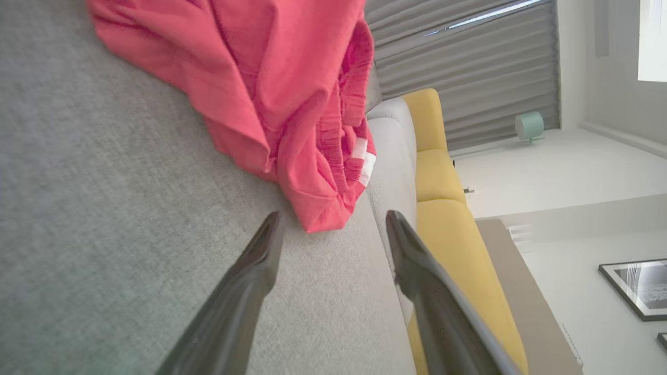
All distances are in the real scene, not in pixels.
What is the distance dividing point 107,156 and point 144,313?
0.209 ft

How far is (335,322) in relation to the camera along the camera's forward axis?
0.745 ft

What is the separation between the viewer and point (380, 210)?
658 mm

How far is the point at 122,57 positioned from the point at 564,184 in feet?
8.670

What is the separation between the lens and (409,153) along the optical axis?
145.9 centimetres

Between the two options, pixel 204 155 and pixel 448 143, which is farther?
pixel 448 143

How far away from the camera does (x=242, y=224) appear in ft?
0.487

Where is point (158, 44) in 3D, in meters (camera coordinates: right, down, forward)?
(-0.073, -0.064, 0.103)

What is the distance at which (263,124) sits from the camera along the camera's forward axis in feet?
0.440

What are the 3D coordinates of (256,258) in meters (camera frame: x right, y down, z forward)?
(-0.024, 0.018, 0.079)

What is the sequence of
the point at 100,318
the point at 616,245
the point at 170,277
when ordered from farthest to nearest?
the point at 616,245 > the point at 170,277 > the point at 100,318

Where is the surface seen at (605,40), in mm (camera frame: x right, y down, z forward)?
(2715, -1580, 2354)

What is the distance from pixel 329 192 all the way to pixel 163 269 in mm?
98

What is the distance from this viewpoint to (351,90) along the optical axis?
0.569ft

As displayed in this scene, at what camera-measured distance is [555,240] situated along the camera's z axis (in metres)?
1.789

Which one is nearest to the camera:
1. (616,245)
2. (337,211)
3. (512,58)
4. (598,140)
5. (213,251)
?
(213,251)

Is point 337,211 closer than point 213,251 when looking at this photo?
No

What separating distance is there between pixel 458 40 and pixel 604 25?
1370 mm

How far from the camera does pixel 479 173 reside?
2.599 meters

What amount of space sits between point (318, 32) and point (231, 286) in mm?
132

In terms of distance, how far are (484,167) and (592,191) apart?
1.035m

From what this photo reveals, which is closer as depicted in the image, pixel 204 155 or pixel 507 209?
pixel 204 155

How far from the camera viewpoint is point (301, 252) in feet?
0.643
